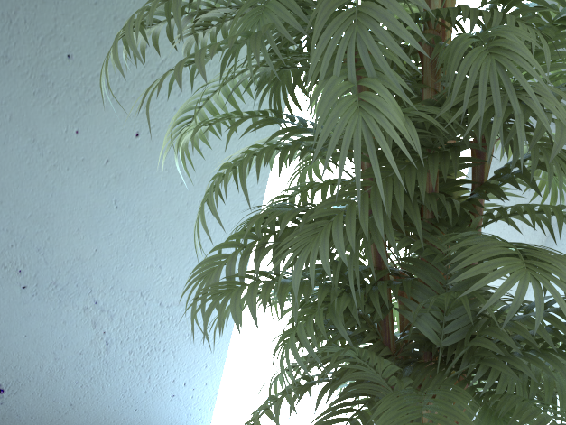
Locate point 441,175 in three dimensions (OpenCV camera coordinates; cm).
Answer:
(26, -6, 135)

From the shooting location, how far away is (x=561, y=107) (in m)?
0.96

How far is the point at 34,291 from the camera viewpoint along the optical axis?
2409mm

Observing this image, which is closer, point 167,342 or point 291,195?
point 291,195

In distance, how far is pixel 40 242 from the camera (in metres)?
2.29

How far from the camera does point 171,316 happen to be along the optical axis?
2.66 metres

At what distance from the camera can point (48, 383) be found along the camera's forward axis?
8.88ft

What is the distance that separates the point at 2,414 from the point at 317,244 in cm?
202

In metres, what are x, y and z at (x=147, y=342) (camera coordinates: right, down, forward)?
(-0.46, 0.45, 2.71)

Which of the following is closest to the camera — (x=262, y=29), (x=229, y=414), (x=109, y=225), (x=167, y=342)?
(x=262, y=29)

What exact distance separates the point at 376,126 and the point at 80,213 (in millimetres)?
1473

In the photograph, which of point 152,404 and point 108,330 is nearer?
point 108,330

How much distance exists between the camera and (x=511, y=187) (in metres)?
2.71

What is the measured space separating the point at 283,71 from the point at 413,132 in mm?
481

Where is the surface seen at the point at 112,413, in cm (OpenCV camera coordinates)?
(-63, 75, 291)

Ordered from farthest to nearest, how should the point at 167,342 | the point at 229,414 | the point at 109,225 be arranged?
the point at 229,414 > the point at 167,342 > the point at 109,225

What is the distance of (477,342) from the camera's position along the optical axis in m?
1.20

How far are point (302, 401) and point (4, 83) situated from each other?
2.25 metres

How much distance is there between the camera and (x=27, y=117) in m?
2.02

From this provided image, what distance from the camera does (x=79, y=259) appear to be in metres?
2.38

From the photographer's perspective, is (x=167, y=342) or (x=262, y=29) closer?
(x=262, y=29)

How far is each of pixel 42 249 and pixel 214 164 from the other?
22.3 inches

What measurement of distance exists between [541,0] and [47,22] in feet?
3.63
